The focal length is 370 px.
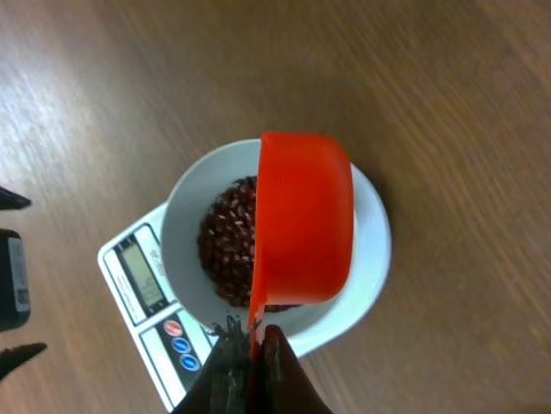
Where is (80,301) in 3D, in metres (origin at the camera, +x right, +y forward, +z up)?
(-0.176, 0.327, -0.086)

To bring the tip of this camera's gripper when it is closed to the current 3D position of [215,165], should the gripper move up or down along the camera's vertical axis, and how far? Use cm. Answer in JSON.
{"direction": "up", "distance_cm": 6.2}

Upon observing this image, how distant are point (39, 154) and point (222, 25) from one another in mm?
217

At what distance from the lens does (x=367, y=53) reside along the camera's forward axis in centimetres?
31.1

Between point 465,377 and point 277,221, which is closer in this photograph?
point 277,221

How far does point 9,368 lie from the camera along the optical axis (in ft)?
0.660

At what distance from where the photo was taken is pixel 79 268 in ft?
1.089

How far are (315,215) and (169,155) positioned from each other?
0.260 metres

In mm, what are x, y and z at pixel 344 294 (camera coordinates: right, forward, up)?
(46, 252, -59)

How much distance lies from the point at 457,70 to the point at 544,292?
0.176 m

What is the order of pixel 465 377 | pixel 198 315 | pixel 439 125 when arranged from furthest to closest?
pixel 439 125
pixel 465 377
pixel 198 315

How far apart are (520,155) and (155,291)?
0.298m

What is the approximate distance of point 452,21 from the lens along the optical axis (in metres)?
0.303

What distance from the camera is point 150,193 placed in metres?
0.329

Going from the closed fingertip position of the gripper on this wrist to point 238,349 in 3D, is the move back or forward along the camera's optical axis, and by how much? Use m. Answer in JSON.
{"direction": "back", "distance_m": 0.018}

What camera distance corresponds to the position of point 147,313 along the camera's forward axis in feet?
0.975

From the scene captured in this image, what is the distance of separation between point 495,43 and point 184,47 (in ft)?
0.856

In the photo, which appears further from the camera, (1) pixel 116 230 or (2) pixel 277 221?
(1) pixel 116 230

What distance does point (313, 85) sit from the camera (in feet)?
1.034

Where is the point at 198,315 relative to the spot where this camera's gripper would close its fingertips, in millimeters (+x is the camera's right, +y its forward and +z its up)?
(-42, 127, -30)

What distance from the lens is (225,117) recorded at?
1.067 ft

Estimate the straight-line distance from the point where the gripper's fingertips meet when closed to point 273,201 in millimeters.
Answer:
36

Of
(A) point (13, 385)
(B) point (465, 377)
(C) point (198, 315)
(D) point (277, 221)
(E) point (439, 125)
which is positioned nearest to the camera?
(D) point (277, 221)

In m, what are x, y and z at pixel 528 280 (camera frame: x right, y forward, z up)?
(0.180, 0.271, -0.052)

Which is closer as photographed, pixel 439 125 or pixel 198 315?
pixel 198 315

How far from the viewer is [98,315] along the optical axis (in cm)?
32.3

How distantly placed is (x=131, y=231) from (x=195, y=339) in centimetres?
10.3
